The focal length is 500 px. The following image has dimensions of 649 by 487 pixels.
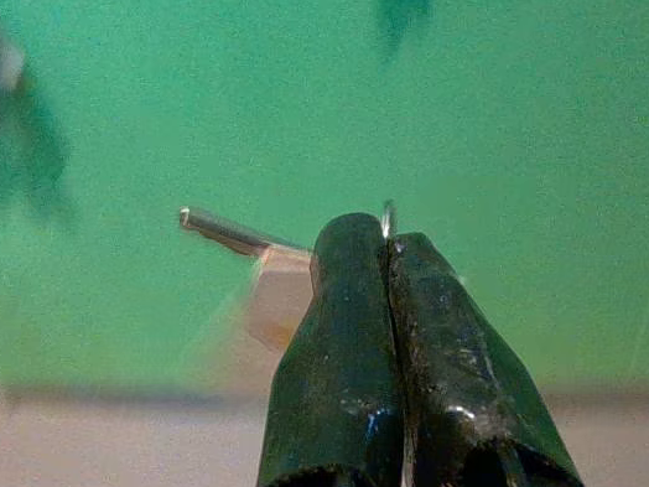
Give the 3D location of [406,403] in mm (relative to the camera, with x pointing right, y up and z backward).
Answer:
(10, -20, -64)

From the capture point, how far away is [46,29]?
8.63 inches

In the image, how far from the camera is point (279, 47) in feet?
0.688

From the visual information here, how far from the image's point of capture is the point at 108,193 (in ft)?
0.850

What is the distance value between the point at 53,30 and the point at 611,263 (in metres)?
0.281

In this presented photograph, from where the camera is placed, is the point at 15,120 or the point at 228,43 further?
the point at 15,120

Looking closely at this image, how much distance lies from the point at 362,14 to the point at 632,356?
0.230m

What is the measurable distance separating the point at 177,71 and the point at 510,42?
14.2 cm

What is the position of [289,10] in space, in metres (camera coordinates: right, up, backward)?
(-0.014, 0.095, -0.202)

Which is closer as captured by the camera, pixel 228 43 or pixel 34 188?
pixel 228 43

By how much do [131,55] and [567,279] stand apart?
0.762 ft

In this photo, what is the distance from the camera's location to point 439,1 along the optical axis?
19.5 centimetres

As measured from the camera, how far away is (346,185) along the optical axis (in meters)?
0.238

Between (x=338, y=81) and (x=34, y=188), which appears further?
(x=34, y=188)

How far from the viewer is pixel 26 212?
0.898ft

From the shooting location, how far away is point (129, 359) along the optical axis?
323 millimetres

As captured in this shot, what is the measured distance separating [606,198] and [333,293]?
204mm

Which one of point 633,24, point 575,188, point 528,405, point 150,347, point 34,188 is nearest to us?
point 528,405

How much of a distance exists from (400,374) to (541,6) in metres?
0.184

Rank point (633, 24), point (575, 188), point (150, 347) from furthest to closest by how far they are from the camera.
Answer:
1. point (150, 347)
2. point (575, 188)
3. point (633, 24)

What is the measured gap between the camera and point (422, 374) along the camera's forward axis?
63 mm

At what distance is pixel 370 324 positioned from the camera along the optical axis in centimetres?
6.7

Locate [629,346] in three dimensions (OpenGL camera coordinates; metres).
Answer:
(0.166, -0.056, -0.268)
